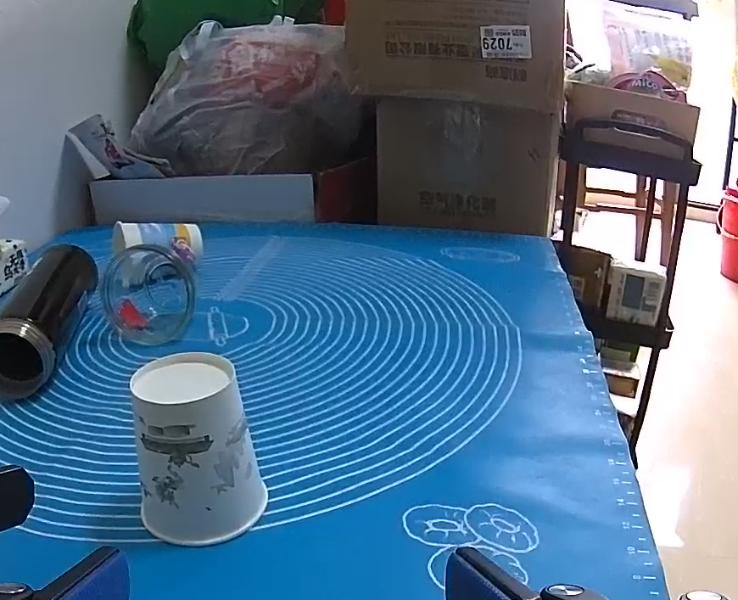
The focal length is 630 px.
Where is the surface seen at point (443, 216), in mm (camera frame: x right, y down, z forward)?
(103, -116, 871)

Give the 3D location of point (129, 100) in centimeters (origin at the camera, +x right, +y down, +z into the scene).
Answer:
(-40.8, -36.6, 102.9)

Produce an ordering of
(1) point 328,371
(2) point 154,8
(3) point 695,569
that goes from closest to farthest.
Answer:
(1) point 328,371, (3) point 695,569, (2) point 154,8

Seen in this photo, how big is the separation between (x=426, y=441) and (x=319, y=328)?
0.184 metres

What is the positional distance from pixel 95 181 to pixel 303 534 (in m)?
0.829

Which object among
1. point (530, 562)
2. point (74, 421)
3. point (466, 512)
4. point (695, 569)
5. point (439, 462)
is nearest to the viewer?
point (530, 562)

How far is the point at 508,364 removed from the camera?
47.3cm

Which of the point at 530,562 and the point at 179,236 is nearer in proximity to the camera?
the point at 530,562

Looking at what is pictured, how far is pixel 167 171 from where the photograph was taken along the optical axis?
0.863m

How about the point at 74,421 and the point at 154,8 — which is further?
the point at 154,8

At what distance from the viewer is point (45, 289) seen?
462 millimetres

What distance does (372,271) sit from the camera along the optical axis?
667mm

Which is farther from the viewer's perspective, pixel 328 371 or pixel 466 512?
pixel 328 371

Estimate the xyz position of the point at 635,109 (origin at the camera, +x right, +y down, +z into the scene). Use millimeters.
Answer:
(374, -277, 809)

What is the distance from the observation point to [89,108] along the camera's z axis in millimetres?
917

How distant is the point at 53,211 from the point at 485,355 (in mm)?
678

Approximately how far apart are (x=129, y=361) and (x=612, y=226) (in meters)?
2.049

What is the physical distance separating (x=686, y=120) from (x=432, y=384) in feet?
2.045

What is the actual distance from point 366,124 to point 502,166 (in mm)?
249

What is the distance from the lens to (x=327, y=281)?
640mm

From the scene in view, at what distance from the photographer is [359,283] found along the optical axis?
63.2 cm

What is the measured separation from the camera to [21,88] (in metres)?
0.747

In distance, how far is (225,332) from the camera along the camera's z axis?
52.1 centimetres
